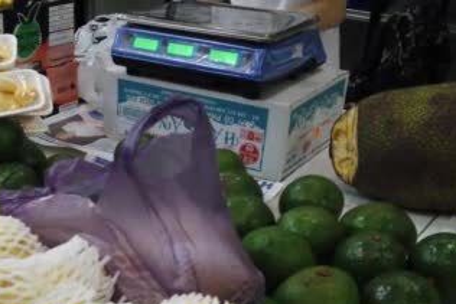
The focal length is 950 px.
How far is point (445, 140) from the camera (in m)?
1.15
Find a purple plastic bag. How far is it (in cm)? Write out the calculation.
Pixel: (149, 213)
Edge pixels: (48, 173), (261, 277)
Apparent size = sqrt((261 - 48)^2 + (277 - 173)^2) = 237 px
True size: about 21.0 cm
Depth = focal length * true size / apparent size = 950 * 21.0 / 237 = 84.2 cm
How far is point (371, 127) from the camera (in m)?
1.20
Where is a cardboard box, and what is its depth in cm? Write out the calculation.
Pixel: (246, 120)
Edge pixels: (104, 108), (332, 123)
Apparent size = sqrt((332 - 104)^2 + (123 - 108)^2) = 228 px
True size: about 31.3 cm
Depth = focal length * true size / apparent size = 950 * 31.3 / 228 = 130.4 cm
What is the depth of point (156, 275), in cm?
82.8
